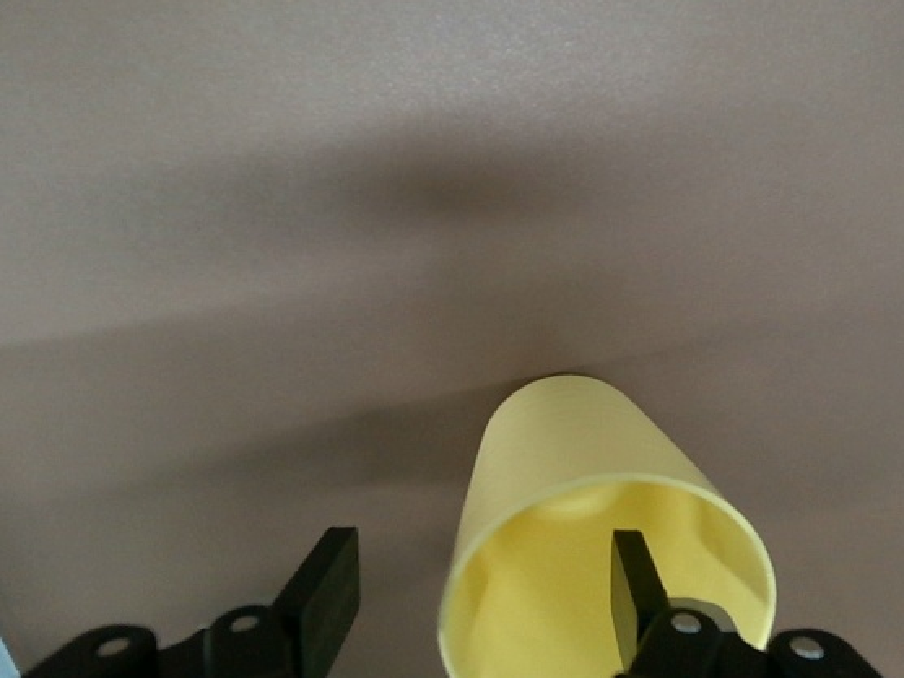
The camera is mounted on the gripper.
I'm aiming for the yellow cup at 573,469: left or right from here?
right
